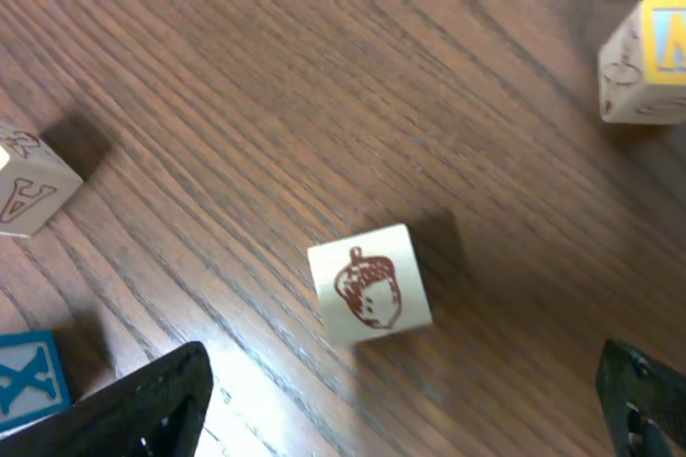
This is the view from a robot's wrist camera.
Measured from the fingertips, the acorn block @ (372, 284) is 1.2in away.
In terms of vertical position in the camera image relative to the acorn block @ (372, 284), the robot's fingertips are further down.
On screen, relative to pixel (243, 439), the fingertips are higher.
